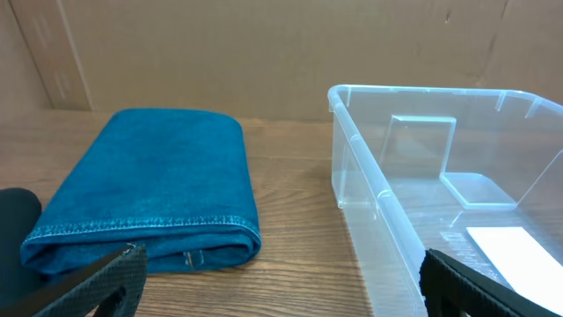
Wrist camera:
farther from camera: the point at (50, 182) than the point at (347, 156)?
Yep.
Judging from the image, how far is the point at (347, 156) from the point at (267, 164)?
7.7 inches.
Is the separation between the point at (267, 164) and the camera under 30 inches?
Yep.
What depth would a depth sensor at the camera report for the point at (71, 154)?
18.4 inches.
